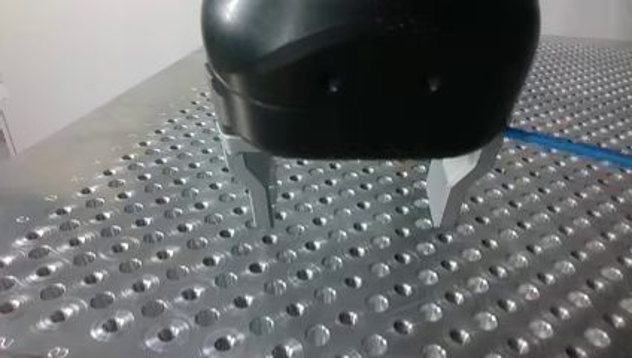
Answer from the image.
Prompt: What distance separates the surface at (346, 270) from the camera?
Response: Roughly 190 mm

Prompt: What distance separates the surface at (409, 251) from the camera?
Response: Roughly 203 mm

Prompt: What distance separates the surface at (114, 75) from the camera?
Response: Roughly 1315 mm

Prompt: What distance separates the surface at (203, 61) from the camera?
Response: Roughly 452 mm

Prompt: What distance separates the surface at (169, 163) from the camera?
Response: Roughly 264 mm

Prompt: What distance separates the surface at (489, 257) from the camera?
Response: Roughly 203 mm

